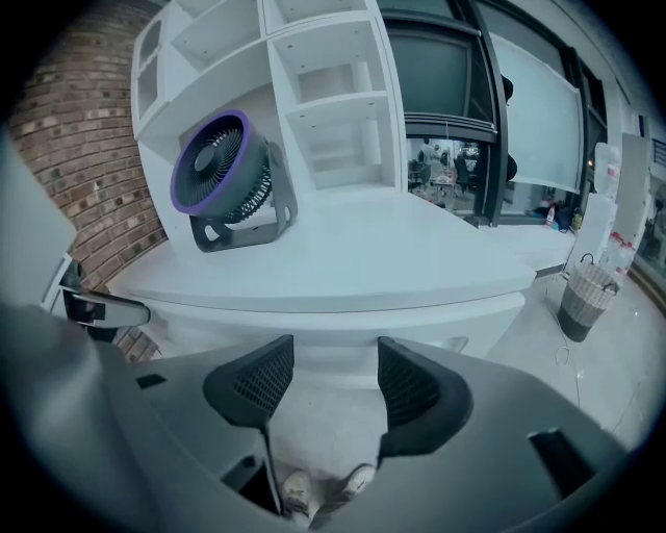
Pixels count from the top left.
Please tell me whether the spot at (383, 304) or the spot at (388, 140) is farther from the camera.
the spot at (388, 140)
From the camera's viewpoint, is the spot at (292, 209) closer in than the drawer at pixel (339, 328)?
nope
What's the camera's distance to the spot at (458, 316)?
approx. 8.4 cm
Can you tell if the spot at (440, 135) is closer to the camera than the spot at (441, 321)?
nope
